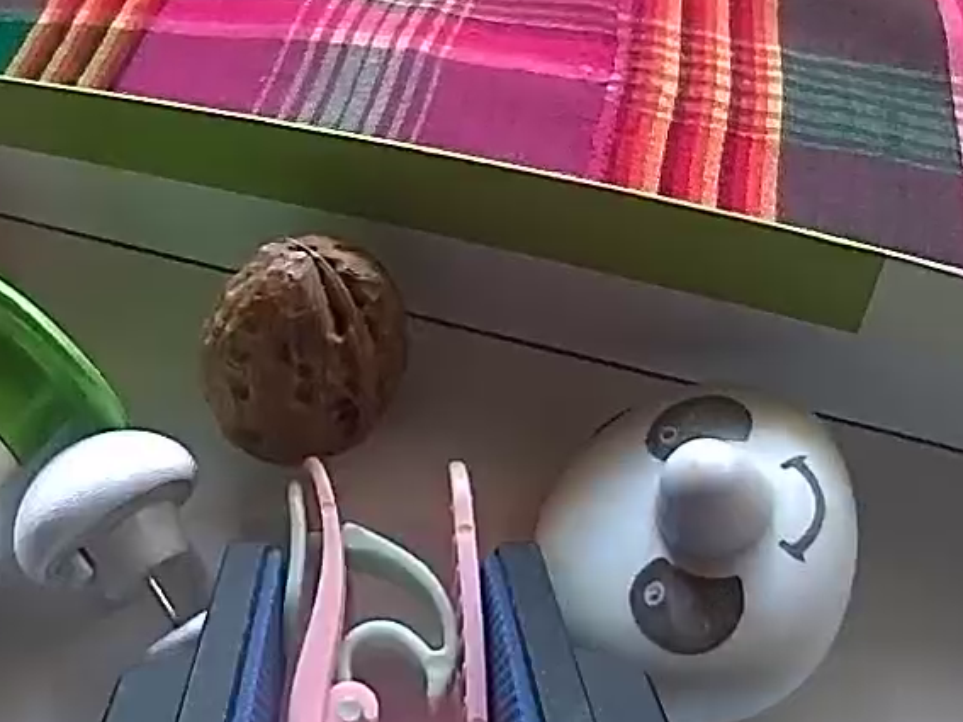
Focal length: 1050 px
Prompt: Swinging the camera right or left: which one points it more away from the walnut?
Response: right

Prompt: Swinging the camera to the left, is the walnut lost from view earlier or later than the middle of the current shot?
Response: later

